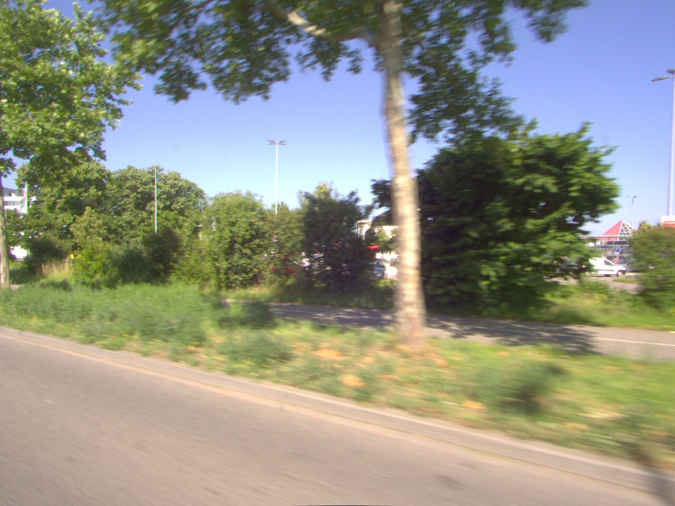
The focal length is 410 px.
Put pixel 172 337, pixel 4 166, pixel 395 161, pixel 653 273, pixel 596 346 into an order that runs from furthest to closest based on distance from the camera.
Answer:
1. pixel 4 166
2. pixel 653 273
3. pixel 596 346
4. pixel 172 337
5. pixel 395 161

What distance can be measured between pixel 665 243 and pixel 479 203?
15.2ft

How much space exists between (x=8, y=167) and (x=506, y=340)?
16268 millimetres

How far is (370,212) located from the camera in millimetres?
16060

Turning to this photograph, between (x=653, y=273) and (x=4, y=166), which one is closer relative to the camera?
(x=653, y=273)

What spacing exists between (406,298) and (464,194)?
20.8 ft

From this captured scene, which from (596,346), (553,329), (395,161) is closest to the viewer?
(395,161)

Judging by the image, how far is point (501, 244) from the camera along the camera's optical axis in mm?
11394

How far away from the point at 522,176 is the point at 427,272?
11.6 ft

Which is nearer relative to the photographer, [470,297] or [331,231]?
[470,297]

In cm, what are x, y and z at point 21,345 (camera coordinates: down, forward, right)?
(159, 744, -564)

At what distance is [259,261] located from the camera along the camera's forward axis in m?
17.2

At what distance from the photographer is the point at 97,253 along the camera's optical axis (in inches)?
1024

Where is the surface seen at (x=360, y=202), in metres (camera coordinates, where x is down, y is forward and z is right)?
(-1.83, 15.60, 0.86)

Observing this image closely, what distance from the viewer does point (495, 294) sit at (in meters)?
11.3

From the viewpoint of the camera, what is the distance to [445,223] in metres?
12.1

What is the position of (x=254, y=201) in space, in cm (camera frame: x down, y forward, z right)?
(-203, 1715, -341)

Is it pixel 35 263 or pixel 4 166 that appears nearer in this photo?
pixel 4 166

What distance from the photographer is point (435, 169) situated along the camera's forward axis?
42.2 feet

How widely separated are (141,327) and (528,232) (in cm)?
942

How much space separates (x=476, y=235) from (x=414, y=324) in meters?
5.55

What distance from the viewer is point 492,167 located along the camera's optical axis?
434 inches

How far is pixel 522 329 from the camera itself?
917cm
